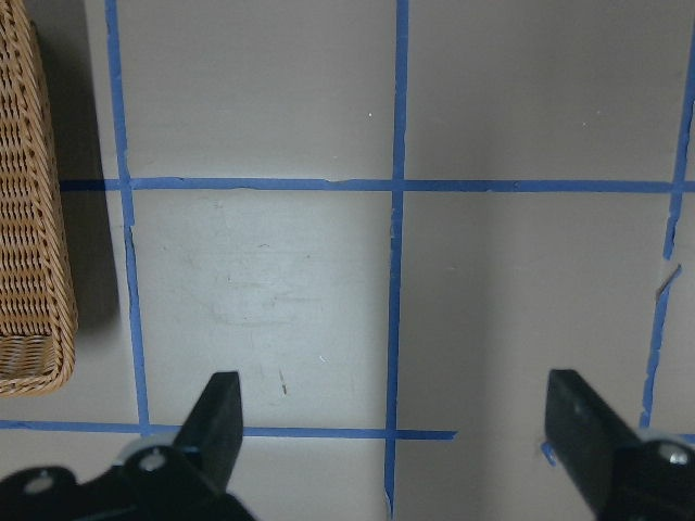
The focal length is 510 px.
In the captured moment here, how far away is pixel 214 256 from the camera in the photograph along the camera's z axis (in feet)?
1.514

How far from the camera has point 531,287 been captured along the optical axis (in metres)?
0.457

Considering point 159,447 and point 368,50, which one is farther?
point 368,50

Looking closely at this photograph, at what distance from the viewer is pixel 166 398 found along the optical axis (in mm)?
492

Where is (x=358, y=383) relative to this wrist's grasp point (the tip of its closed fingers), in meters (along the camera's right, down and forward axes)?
(-0.009, 0.080, 0.323)

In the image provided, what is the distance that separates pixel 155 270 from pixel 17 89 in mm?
178

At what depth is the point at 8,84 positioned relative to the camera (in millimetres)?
415

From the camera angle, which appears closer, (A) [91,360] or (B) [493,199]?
(B) [493,199]

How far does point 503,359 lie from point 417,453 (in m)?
0.125

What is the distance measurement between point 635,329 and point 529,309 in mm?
99

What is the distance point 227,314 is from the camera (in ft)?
1.550

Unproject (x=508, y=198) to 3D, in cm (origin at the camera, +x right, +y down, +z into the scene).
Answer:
(13.2, -5.3, 44.2)

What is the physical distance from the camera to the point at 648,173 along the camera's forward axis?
433 millimetres

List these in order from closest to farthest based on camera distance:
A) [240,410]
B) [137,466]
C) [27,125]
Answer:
[137,466]
[240,410]
[27,125]

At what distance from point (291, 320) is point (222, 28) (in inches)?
10.19

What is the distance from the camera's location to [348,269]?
1.509 ft

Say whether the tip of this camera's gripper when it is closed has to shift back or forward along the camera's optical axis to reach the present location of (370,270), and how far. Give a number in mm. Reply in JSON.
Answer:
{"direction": "forward", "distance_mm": 300}

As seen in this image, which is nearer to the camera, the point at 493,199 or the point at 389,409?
the point at 493,199

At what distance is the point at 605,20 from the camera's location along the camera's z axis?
0.410m

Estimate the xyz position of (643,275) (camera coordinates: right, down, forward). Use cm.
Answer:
(25.5, 1.5, 45.1)

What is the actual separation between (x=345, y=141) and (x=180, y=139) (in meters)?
0.143

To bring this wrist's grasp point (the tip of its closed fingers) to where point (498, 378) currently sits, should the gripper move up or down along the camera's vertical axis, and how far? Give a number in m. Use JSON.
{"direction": "down", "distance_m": 0.074}

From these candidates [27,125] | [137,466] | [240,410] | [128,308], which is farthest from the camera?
[128,308]

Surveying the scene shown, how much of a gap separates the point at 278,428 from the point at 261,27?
1.195 ft

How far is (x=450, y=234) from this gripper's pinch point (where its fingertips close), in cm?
30.6

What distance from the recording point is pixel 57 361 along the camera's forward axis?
42.3cm

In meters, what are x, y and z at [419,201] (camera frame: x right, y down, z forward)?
(0.055, -0.050, 0.445)
